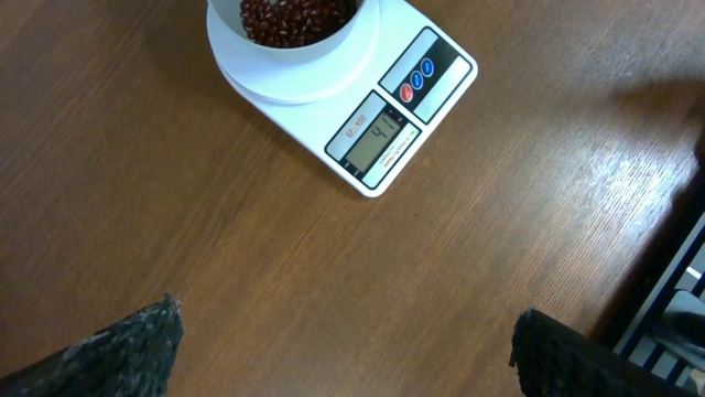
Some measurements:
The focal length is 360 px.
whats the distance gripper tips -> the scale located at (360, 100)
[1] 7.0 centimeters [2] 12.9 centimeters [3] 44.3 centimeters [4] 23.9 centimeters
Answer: 4
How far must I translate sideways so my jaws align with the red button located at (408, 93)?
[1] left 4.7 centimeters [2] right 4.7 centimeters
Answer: 2
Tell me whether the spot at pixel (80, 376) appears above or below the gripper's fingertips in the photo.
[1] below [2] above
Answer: 1
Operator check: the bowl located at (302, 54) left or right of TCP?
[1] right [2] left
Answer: 2
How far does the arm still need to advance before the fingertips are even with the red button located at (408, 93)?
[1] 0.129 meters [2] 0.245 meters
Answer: 2
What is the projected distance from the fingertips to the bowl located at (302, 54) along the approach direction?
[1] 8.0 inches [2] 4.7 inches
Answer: 1
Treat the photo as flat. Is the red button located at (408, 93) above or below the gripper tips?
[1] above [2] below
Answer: 1
